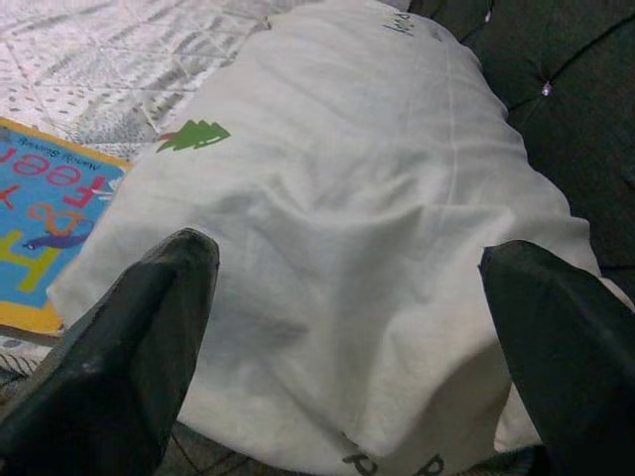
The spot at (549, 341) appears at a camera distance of 7.5 centimeters.
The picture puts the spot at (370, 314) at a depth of 21.3 centimeters.
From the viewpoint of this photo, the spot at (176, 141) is 26.1 centimeters away.
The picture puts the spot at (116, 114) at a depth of 44.3 centimeters.
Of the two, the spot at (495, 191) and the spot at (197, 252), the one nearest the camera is the spot at (197, 252).
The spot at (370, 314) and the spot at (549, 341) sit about 14.1 centimeters from each other.
